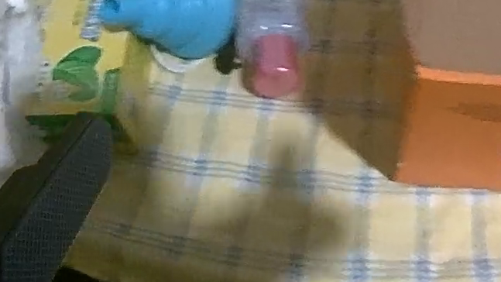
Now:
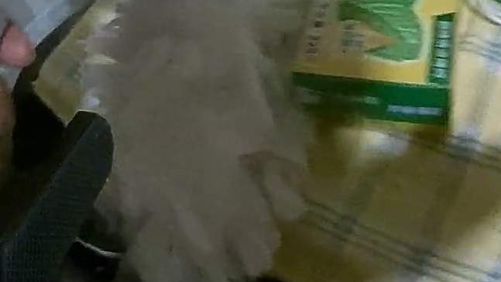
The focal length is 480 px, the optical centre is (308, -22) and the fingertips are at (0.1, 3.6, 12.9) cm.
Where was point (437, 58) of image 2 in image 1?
[106, 97]
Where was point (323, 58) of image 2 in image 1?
[43, 105]
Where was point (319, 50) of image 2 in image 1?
[41, 101]
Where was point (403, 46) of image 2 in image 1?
[87, 92]
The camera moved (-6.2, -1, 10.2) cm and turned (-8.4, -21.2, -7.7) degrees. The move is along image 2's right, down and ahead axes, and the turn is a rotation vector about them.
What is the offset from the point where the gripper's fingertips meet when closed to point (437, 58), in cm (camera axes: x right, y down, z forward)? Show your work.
Same point in image 1: (106, 97)
Lens distortion: too large to triangulate
Depth: about 15.6 cm
Right of the camera = (x - centre x) * depth / focal length = (437 - 308) * 15.6 / 480 = 4.2 cm
Down from the camera = (y - centre y) * depth / focal length = (58 - (-22)) * 15.6 / 480 = 2.6 cm
Offset = (right, down, depth) - fingertips = (4.2, 2.6, 15.6) - (0.1, 3.6, 12.9) = (4.1, -1.0, 2.7) cm
Between the fingers? no
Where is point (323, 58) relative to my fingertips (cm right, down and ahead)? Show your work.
Same point in image 1: (43, 105)
Lens distortion: too large to triangulate
Depth: about 16.6 cm
Right of the camera = (x - centre x) * depth / focal length = (323 - 308) * 16.6 / 480 = 0.5 cm
Down from the camera = (y - centre y) * depth / focal length = (58 - (-22)) * 16.6 / 480 = 2.8 cm
Offset = (right, down, depth) - fingertips = (0.5, 2.8, 16.6) - (0.1, 3.6, 12.9) = (0.4, -0.8, 3.7) cm
Between the fingers? no
